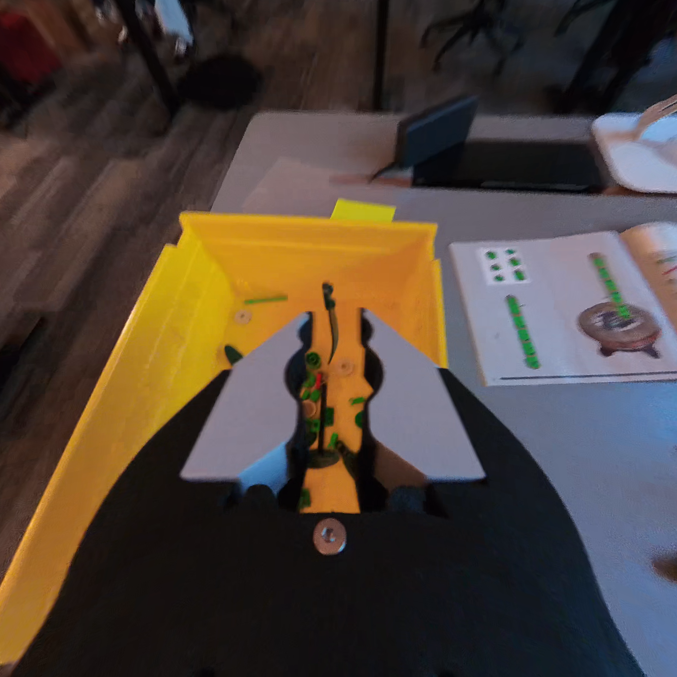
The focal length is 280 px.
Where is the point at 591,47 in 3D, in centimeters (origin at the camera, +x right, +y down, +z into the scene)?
(122.8, -141.1, 137.7)

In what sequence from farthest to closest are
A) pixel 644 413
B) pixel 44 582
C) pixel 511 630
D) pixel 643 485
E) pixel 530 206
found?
pixel 530 206 → pixel 644 413 → pixel 643 485 → pixel 44 582 → pixel 511 630

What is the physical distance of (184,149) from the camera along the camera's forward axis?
1.646 m

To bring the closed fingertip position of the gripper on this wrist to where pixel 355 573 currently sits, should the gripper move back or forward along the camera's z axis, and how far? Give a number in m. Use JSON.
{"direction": "back", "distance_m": 0.107}

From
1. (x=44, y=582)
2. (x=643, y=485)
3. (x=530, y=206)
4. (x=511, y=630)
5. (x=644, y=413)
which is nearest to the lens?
(x=511, y=630)

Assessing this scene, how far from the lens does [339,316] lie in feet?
1.002

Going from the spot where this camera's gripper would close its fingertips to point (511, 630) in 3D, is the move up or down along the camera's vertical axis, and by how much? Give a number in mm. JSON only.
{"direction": "down", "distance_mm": 56}

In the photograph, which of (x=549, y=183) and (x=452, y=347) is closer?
(x=452, y=347)

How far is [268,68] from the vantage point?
2.027 meters

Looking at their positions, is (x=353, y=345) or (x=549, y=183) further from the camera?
(x=549, y=183)

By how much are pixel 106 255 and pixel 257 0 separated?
2.985 m

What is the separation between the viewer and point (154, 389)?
0.217 metres

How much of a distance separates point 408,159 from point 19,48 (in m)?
3.169

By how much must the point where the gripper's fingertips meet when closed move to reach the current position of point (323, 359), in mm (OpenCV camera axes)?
(-14, 35, 132)

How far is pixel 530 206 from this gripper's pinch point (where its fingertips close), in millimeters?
360

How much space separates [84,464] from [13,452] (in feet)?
4.230

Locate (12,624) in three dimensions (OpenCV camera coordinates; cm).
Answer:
(-15.7, 13.8, 13.6)

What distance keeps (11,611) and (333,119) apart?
612 mm

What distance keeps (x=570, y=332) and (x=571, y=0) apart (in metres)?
3.633

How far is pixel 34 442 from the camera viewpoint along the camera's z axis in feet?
3.221

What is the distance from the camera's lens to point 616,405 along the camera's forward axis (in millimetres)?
255

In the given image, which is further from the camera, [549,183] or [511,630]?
[549,183]

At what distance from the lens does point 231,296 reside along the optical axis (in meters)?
0.315

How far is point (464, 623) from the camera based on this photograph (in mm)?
41

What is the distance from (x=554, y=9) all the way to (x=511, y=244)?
338.2 cm

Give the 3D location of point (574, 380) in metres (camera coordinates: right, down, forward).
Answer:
(0.221, 0.040, 0.266)

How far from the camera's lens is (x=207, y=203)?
4.737 feet
